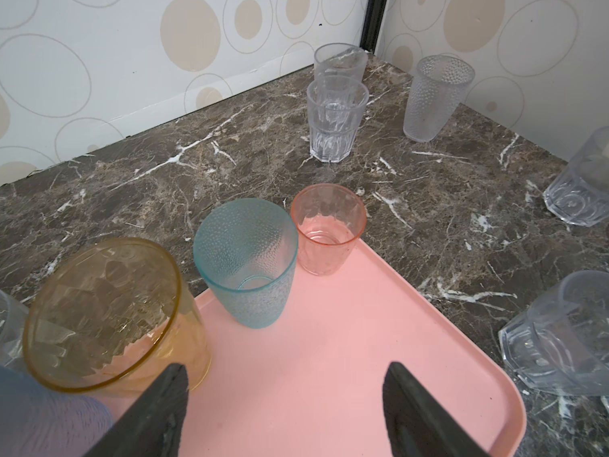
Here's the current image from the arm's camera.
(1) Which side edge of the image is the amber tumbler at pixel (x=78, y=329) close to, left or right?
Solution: left
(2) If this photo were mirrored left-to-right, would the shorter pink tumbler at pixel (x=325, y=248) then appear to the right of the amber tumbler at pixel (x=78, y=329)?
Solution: no
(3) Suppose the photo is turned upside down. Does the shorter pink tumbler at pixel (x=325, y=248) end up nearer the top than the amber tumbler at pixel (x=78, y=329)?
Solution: no
